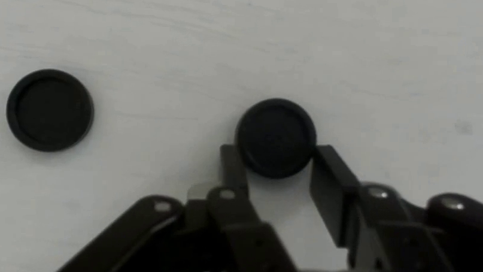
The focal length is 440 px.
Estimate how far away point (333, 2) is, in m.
0.178
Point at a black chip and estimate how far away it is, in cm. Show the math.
Pixel: (50, 108)
Edges: (6, 110), (93, 110)
Apparent size = 93 - 6 = 87 px
Real size ≈ 3.1 cm
Distance = focal length × real size / apparent size = 440 × 3.1 / 87 = 15.7 cm
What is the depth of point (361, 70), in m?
0.176
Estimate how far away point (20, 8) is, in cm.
17.1
